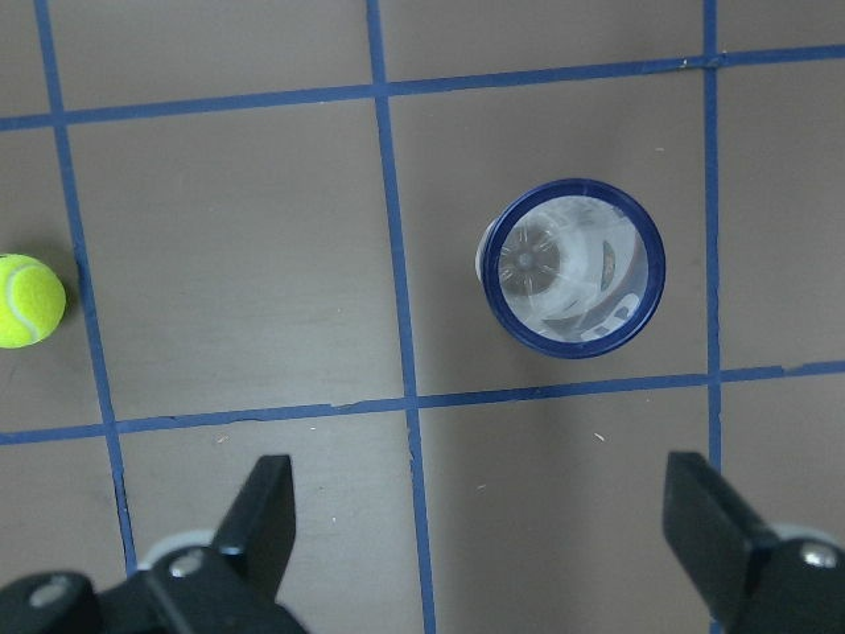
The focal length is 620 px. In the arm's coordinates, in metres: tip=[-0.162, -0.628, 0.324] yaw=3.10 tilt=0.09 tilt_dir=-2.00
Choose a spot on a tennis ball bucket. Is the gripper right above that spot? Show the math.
Tennis ball bucket: pixel (549, 254)
Where the gripper would land: (443, 315)
Error right in the image ≈ 0.081 m
Error up in the image ≈ 0.045 m
Image right, in the arm's axes = (cos(yaw), sin(yaw)) = (cos(3.10), sin(3.10)) = (-0.999, 0.042)
Image up, in the arm's axes = (-sin(yaw), cos(yaw)) = (-0.042, -0.999)
Move = error right * image right + error up * image up = 0.081 * (-0.999, 0.042) + 0.045 * (-0.042, -0.999) = (-0.083, -0.042) m
Target = tip + move = (-0.162, -0.628) + (-0.083, -0.042) = (-0.245, -0.670) m
Length of the move = sqrt((-0.083)^2 + (-0.042)^2) = 0.093 m
Lined up (within 0.02 m)? 0.093 >= 0.02, so no
